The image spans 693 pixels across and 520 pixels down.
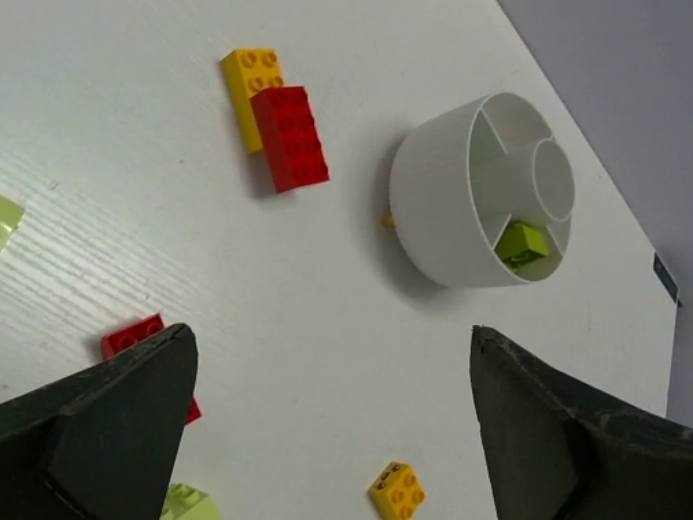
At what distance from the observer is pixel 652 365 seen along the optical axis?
2.577 ft

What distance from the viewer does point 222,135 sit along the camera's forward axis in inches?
13.89

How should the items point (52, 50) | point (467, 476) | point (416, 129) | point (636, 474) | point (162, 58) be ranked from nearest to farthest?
point (636, 474) → point (52, 50) → point (162, 58) → point (416, 129) → point (467, 476)

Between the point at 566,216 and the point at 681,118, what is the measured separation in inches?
14.51

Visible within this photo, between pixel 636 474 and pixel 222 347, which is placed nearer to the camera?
pixel 636 474

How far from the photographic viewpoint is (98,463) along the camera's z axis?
0.091 m

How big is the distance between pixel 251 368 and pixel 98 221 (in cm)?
12.8

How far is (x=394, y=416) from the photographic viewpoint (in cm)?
42.1

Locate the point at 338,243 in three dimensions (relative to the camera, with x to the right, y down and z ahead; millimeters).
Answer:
(-6, -12, 406)

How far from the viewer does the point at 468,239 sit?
0.378 meters

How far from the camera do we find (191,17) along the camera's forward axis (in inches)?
13.70

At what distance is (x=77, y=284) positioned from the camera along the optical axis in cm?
28.3

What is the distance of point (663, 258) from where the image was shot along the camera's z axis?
33.90 inches

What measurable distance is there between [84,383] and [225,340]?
9.43 inches

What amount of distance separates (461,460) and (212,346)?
0.263m

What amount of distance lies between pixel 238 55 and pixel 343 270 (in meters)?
0.165

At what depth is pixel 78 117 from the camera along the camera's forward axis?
294 millimetres

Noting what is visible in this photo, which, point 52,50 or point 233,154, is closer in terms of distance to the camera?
point 52,50

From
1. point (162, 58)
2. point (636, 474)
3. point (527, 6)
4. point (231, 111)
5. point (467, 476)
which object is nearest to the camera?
point (636, 474)

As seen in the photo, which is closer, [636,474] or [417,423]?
[636,474]

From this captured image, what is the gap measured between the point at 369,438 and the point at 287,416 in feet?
0.258

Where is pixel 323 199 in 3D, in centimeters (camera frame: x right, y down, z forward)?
(-1.7, -4.5, 40.2)

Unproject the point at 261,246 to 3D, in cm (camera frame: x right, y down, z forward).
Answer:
(-5.7, -0.9, 36.1)
